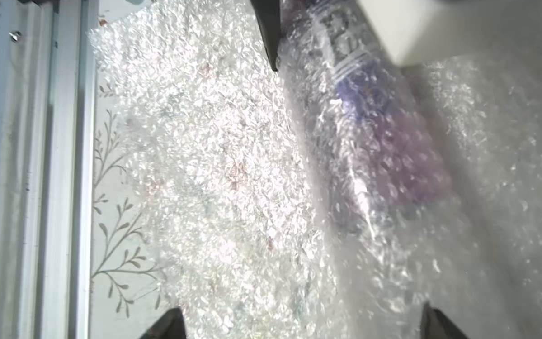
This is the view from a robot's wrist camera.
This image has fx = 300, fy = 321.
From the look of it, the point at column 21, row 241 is 25.9 centimetres from the camera.
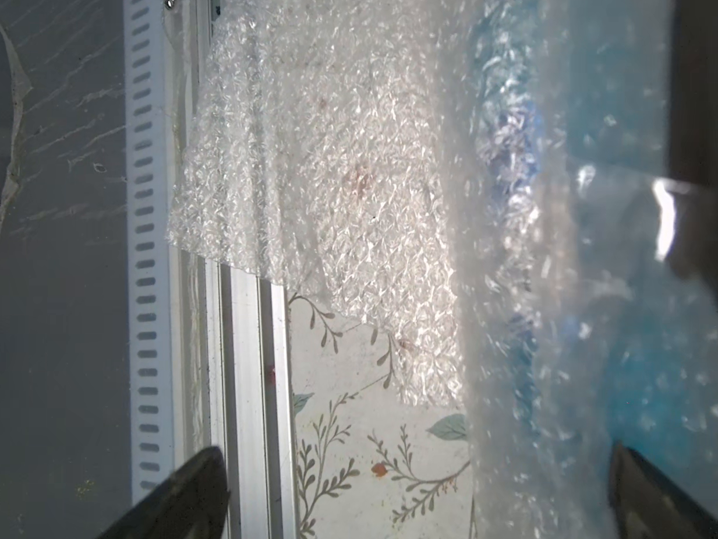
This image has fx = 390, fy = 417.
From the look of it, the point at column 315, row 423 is 22.2 centimetres from the camera.
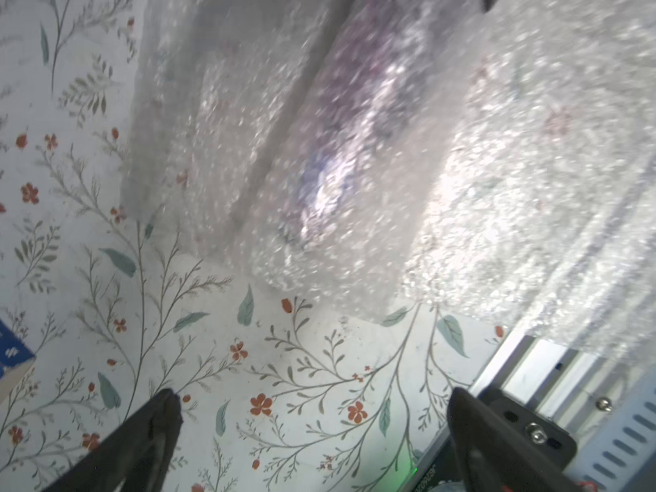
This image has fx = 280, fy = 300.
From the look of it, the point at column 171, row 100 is 19.6 centimetres from the camera.
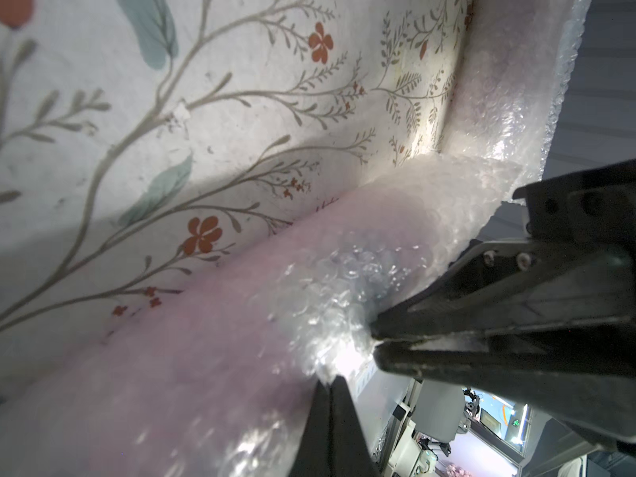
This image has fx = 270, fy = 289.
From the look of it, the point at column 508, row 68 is 19.5 centimetres from the camera.
